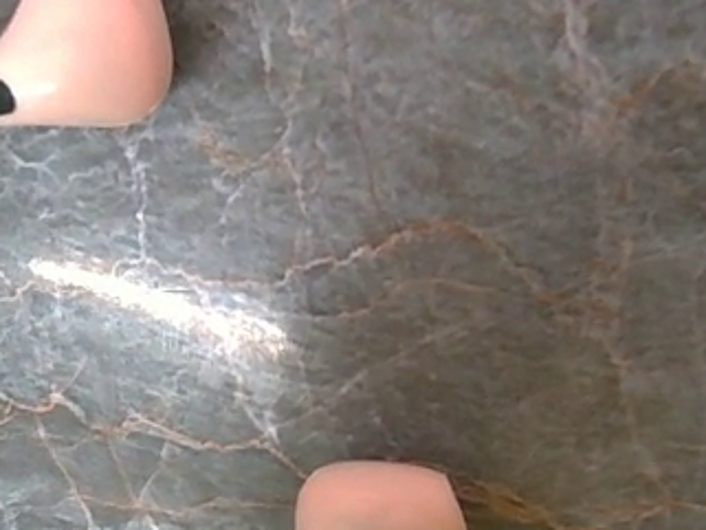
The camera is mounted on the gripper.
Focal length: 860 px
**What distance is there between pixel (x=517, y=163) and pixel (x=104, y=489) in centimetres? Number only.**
6.3

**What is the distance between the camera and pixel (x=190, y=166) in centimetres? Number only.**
8.4

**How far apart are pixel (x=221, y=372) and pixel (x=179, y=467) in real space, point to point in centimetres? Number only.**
1.4

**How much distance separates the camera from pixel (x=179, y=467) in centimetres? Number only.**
9.7

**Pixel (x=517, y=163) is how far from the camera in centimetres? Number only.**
7.4

